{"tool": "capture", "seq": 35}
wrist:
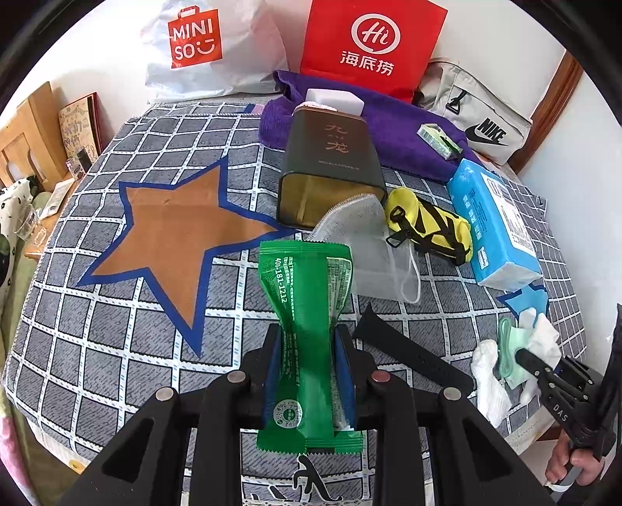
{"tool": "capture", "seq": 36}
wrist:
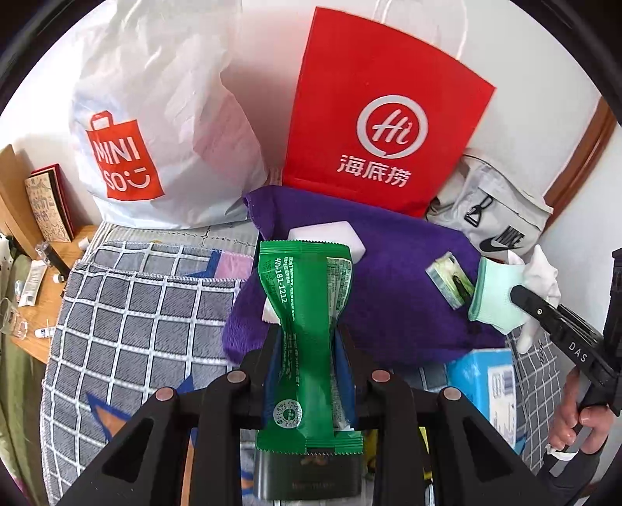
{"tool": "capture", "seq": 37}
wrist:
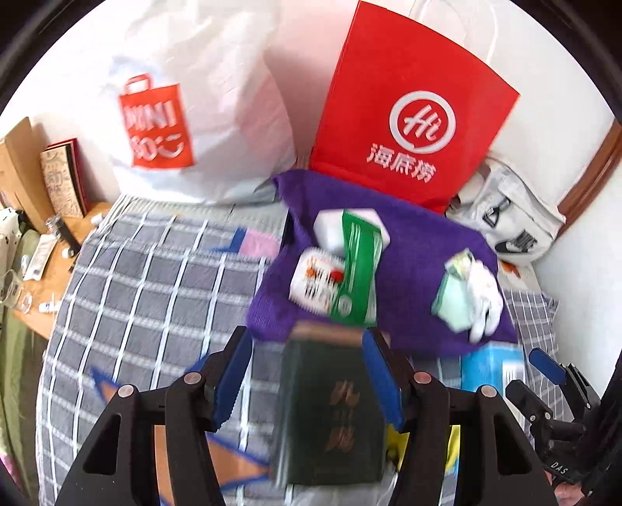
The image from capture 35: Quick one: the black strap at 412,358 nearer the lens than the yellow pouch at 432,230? Yes
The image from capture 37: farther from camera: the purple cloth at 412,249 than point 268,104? Yes
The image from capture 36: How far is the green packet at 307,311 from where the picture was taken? 114 mm
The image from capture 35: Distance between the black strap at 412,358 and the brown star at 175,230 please 221 mm
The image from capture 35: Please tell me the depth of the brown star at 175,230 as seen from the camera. 180 mm
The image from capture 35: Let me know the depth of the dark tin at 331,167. 157 mm
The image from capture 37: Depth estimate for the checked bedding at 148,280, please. 211 mm
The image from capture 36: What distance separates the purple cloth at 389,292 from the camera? 287 mm
